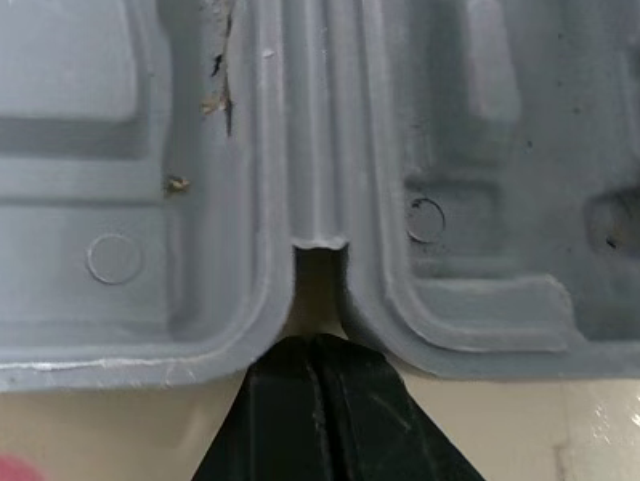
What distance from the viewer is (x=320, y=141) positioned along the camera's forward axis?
8.6cm

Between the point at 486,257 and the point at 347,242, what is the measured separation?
0.034 meters

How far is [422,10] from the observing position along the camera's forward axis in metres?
0.113

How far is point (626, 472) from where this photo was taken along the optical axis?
0.111 m

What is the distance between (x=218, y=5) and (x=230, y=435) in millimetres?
63

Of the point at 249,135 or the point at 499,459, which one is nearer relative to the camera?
the point at 249,135

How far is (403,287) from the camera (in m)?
0.082

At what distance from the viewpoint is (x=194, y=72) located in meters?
0.097

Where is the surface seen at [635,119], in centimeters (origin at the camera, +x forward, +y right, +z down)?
(11.9, 5.6, -2.1)

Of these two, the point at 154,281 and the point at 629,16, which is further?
the point at 629,16

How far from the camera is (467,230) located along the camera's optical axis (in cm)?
10.7

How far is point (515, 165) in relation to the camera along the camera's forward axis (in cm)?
11.2

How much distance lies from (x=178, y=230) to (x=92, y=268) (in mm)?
14

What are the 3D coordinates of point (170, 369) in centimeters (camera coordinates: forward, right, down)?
(7.3, -1.8, 1.5)

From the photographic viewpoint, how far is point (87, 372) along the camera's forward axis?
0.073 metres

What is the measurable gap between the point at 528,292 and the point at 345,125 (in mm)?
34
